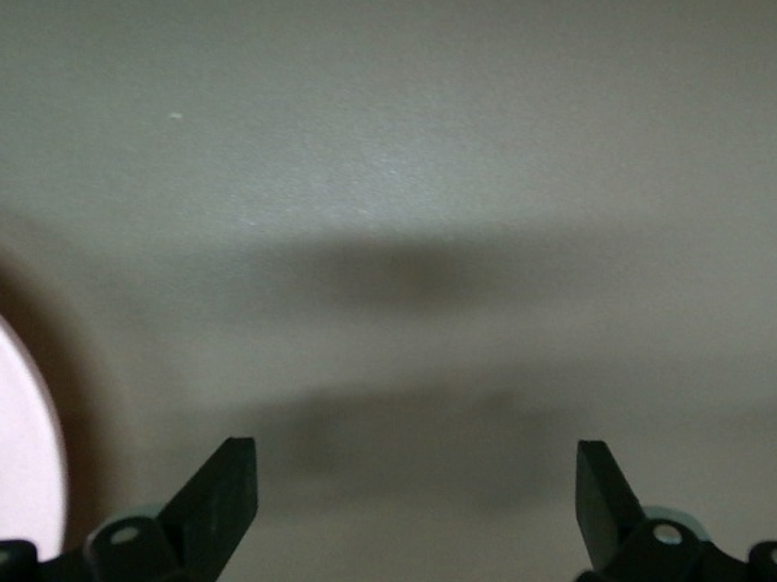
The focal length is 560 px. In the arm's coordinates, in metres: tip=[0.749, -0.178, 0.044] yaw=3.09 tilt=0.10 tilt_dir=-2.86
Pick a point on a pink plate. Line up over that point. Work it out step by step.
Pink plate: pixel (13, 453)
Where the gripper would land: (414, 395)
Offset right in the image ≈ -0.136 m
Offset up in the image ≈ -0.009 m
Image right, in the arm's axes = (cos(yaw), sin(yaw)) = (cos(3.09), sin(3.09)) = (-0.999, 0.052)
Image up, in the arm's axes = (-sin(yaw), cos(yaw)) = (-0.052, -0.999)
Move = offset right × image right + offset up × image up = -0.136 × (-0.999, 0.052) + (-0.009) × (-0.052, -0.999) = (0.136, 0.002) m
Goal = tip + move = (0.749, -0.178) + (0.136, 0.002) = (0.885, -0.176) m
Distance to move = √(0.136² + 0.002²) = 0.136 m
Lined up before the move (within 0.02 m)? 0.136 ≥ 0.02, so no
